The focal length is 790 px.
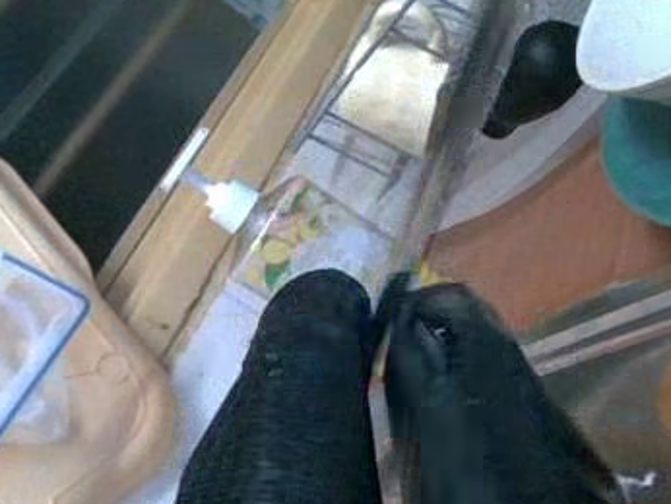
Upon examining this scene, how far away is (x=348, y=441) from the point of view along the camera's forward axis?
66 millimetres

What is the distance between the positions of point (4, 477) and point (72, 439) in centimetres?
4.4

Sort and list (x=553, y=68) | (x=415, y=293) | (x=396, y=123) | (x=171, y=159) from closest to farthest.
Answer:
(x=415, y=293), (x=553, y=68), (x=396, y=123), (x=171, y=159)

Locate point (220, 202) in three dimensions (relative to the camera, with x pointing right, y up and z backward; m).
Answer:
(-0.071, 0.030, -0.476)

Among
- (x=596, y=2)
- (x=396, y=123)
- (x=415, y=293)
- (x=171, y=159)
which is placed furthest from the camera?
(x=171, y=159)

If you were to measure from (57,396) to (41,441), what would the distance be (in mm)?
28

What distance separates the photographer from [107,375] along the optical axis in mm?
502

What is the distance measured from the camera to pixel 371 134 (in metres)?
0.594

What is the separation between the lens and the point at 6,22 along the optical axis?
0.684 m

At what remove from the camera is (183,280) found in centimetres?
58.1

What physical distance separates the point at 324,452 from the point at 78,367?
467mm

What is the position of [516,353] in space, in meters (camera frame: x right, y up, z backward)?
(0.018, -0.010, -0.078)

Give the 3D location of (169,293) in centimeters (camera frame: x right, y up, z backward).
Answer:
(-12.2, -3.1, -57.1)

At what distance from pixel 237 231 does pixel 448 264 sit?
14.6 cm

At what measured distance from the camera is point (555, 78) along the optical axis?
1.403 feet

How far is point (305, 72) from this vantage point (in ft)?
2.339

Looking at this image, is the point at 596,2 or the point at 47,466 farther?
the point at 47,466

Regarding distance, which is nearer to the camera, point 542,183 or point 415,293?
point 415,293

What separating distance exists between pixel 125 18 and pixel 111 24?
1.6cm

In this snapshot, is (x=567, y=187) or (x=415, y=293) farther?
(x=567, y=187)

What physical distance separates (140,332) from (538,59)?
319 mm

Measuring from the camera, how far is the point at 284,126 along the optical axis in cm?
67.5

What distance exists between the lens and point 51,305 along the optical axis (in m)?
0.477
